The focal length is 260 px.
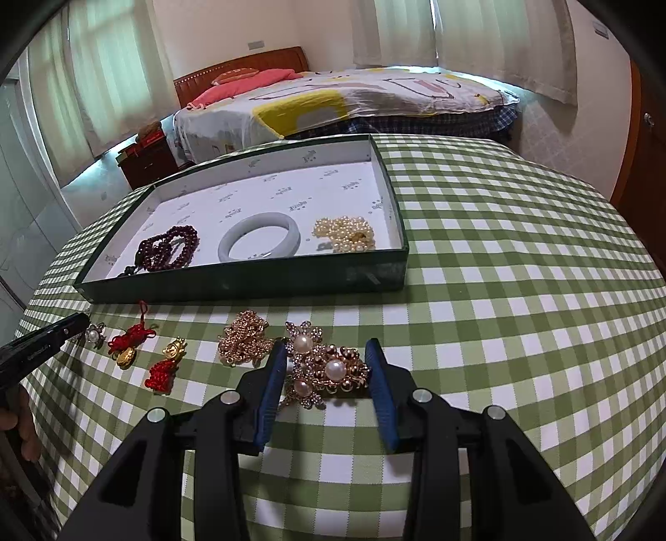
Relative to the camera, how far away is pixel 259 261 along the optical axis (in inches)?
5.43

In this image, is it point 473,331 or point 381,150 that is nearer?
point 473,331

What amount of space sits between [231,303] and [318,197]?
0.443 feet

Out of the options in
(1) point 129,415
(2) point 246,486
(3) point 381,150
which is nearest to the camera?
(2) point 246,486

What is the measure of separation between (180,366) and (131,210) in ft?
0.888

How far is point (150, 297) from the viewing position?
6.99 inches

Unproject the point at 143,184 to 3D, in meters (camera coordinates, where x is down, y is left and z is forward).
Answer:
(-0.849, 1.501, 1.597)

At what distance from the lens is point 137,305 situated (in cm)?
18.7

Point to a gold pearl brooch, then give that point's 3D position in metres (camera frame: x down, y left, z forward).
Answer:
[329, 370], at (0.036, -0.002, 0.106)

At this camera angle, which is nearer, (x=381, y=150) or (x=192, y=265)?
(x=192, y=265)

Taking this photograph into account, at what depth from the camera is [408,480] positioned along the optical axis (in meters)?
0.085

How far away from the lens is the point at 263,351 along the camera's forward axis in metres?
0.140

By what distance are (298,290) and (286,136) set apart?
0.447 m

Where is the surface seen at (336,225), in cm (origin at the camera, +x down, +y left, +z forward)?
(-4.3, -0.9, 17.8)

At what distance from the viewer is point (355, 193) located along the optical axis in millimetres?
234

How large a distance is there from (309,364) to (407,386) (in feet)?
0.156

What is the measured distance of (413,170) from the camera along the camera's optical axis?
0.259 m

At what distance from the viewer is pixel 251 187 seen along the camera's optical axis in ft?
0.934
